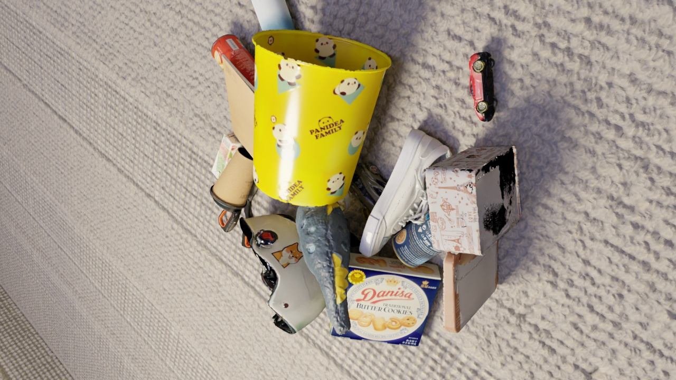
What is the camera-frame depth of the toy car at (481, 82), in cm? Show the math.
Edge pixels: (480, 51), (484, 121)
True size across the view ≈ 10.8 cm
Size in the image = √((484 − 480)² + (121 − 51)²) = 70 px
Focal length ≈ 480 px
Depth = focal length × true size / size in the image = 480 × 10.8 / 70 = 74.1 cm
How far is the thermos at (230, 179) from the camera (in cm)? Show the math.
Edge pixels: (252, 157), (219, 206)
True size across the view ≈ 13.6 cm
Size in the image = √((252 − 219)² + (206 − 157)²) = 59 px
Depth = focal length × true size / size in the image = 480 × 13.6 / 59 = 110.6 cm
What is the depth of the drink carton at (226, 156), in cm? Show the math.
Edge pixels: (236, 137), (211, 171)
True size across the view ≈ 10.0 cm
Size in the image = √((236 − 211)² + (171 − 137)²) = 42 px
Depth = focal length × true size / size in the image = 480 × 10.0 / 42 = 114.3 cm
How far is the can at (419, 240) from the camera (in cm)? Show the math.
Edge pixels: (394, 250), (431, 232)
True size across the view ≈ 7.4 cm
Size in the image = √((431 − 394)² + (250 − 232)²) = 41 px
Depth = focal length × true size / size in the image = 480 × 7.4 / 41 = 86.6 cm
